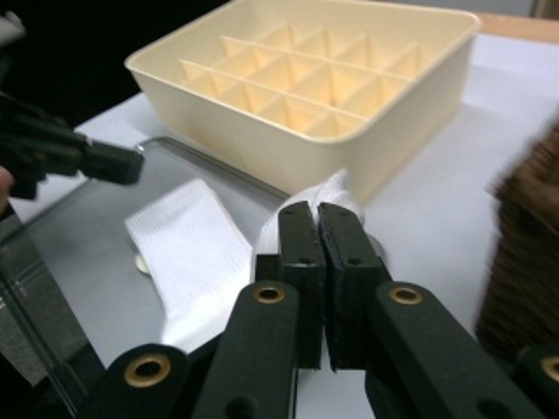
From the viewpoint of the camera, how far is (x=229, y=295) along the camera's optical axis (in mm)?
238

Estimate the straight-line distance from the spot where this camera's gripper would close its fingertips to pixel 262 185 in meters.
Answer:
0.217

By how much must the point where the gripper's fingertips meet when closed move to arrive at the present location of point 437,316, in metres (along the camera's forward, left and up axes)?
(-0.051, -0.017, -0.011)

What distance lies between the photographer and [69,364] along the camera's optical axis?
9.68 inches

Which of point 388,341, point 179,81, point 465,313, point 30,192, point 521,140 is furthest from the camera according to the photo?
point 179,81

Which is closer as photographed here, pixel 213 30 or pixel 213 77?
pixel 213 77

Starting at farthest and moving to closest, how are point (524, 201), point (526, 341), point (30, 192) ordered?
point (30, 192) → point (526, 341) → point (524, 201)

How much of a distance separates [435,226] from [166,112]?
11.15 inches

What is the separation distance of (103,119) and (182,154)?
0.164m

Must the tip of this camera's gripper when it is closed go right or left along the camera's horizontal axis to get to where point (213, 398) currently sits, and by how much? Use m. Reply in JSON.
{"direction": "left", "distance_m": 0.017}

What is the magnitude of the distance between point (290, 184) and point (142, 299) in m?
0.139

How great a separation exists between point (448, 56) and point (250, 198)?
185mm

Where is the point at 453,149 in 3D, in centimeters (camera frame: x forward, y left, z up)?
(31.2, -14.4, 5.0)

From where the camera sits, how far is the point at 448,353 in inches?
2.09

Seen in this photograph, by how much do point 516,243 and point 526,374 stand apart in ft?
0.321

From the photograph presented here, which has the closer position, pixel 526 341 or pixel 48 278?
pixel 526 341

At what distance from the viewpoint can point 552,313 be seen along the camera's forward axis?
0.488ft

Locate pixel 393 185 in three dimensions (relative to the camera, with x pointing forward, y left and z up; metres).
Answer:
(0.297, -0.090, 0.018)

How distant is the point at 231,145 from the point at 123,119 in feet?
0.699

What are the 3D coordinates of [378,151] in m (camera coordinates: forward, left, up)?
(0.261, -0.068, 0.040)

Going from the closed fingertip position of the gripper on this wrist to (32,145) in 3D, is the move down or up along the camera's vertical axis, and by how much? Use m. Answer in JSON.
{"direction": "up", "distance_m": 0.049}

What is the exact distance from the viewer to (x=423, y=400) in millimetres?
49

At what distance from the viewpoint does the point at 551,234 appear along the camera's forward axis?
0.399ft

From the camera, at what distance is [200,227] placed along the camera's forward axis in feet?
0.940

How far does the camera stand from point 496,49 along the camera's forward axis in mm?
406

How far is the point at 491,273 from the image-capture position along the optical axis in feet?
0.518

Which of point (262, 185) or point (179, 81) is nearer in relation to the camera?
point (262, 185)
